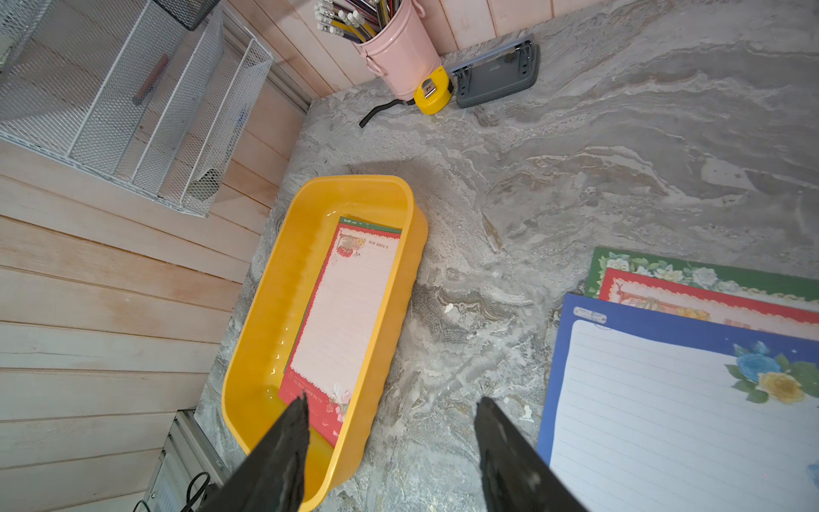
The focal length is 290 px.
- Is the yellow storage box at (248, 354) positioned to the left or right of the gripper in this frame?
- Left.
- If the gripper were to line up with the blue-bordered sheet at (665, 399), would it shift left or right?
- Right.
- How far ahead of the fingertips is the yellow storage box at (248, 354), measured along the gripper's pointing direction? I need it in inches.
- Around 10.2in.
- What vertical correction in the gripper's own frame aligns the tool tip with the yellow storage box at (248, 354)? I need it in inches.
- 9.2in down.
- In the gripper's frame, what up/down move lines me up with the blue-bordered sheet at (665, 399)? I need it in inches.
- 3.8in down.
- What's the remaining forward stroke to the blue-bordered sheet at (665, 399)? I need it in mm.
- Around 82mm.
